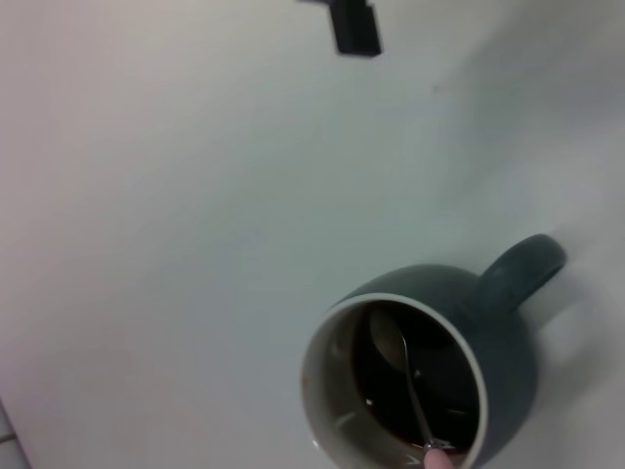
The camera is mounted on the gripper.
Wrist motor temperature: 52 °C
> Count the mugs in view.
One
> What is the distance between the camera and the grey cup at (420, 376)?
approximately 28.9 centimeters
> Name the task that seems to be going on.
Stirring a drink
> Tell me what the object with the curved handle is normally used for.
Holding drinks
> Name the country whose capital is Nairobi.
Kenya
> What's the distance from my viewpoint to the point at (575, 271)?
approximately 27.3 centimeters
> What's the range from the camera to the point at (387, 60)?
approximately 31.8 centimeters
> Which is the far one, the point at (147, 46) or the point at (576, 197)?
the point at (147, 46)
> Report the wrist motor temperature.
The wrist motor temperature is 52 °C.
